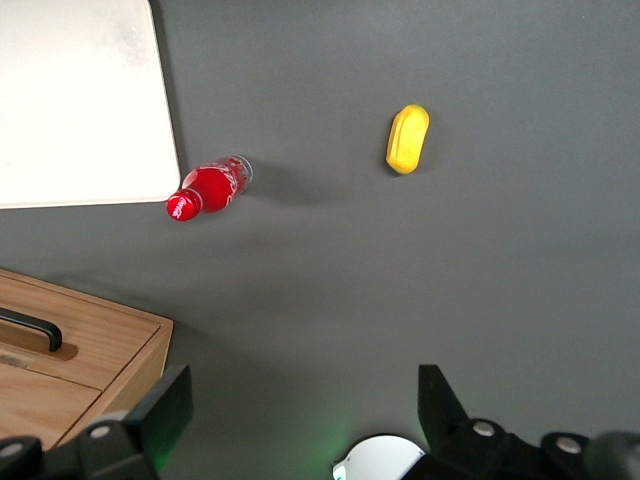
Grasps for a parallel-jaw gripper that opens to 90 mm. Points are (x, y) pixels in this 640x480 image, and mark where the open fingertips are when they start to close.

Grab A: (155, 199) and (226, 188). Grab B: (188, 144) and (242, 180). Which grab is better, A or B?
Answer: A

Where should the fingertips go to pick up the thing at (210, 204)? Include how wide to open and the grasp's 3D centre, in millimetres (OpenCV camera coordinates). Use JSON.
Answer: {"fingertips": [[182, 175], [212, 217]], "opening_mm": 49, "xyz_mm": [-124, -43, 376]}

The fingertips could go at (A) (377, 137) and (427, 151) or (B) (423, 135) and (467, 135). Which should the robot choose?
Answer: A

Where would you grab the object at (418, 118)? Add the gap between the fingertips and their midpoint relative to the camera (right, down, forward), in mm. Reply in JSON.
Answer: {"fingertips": [[382, 133], [425, 143]], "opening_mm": 57, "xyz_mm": [99, -128, 482]}

